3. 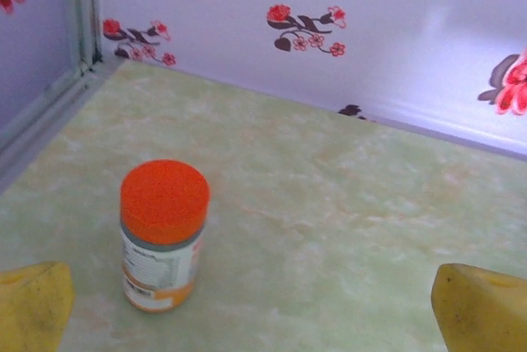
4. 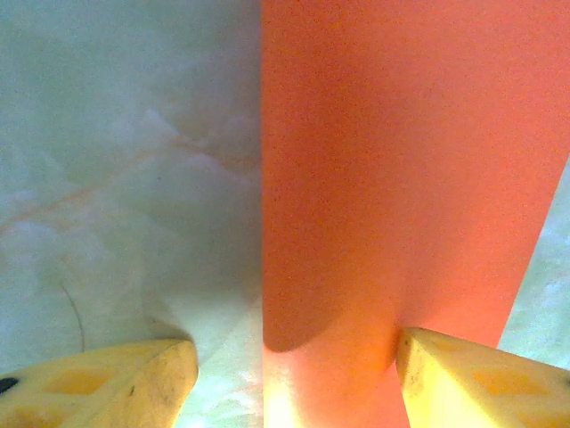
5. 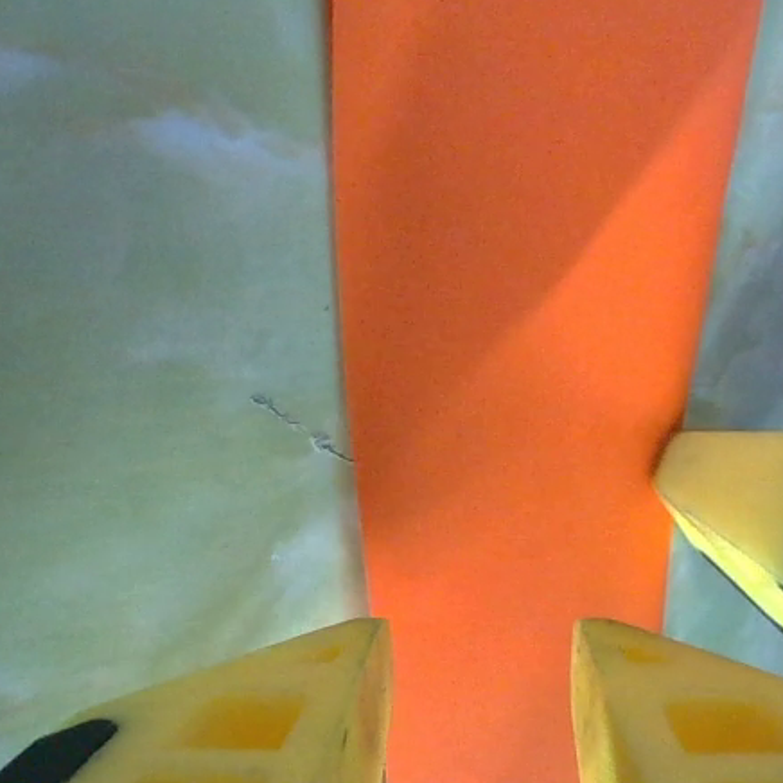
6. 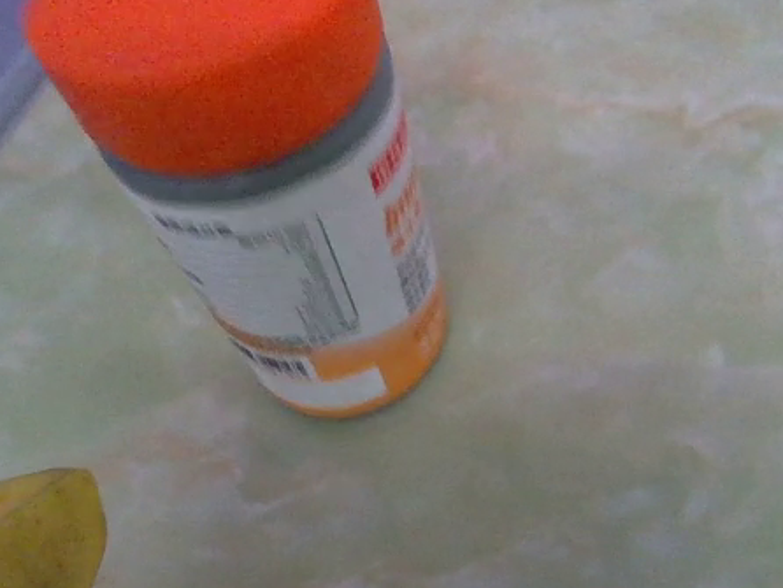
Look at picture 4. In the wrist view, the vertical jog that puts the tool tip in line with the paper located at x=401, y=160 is 4 cm up.
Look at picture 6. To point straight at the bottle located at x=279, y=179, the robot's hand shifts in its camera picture up.
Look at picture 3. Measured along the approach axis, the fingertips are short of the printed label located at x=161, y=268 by 9 cm.
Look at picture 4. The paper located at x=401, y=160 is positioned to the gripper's right.
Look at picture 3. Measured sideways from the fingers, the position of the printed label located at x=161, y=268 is 6 cm to the left.
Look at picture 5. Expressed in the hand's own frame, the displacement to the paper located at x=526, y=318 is 1 cm to the right, 2 cm up and 4 cm forward.
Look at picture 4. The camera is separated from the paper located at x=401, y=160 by 8 cm.
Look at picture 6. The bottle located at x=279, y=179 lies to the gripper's left.
